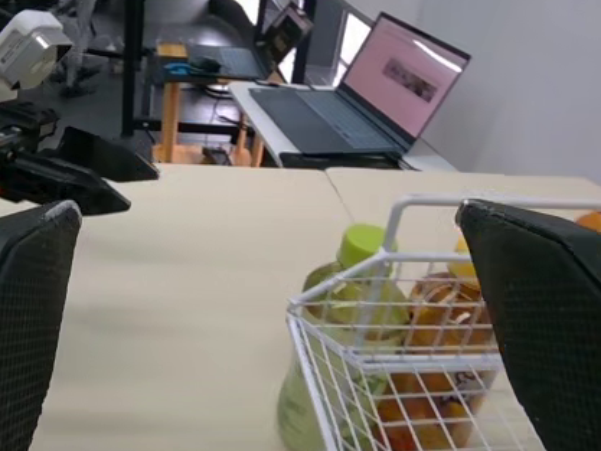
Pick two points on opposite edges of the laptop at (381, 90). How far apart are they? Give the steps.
Actual size ≈ 36.6 cm
Opposite edges: (292, 142), (454, 48)
Size in pixels = √((454 − 292)² + (142 − 48)²) = 187 px
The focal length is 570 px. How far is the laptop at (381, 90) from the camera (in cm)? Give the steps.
Distance = focal length × actual size / size in pixels = 570 × 36.6 / 187 = 111.6 cm
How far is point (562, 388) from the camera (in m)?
0.075
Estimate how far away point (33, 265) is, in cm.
8.0
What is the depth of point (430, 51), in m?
1.131
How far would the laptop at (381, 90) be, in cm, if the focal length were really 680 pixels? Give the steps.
Distance = focal length × actual size / size in pixels = 680 × 36.6 / 187 = 133.1 cm
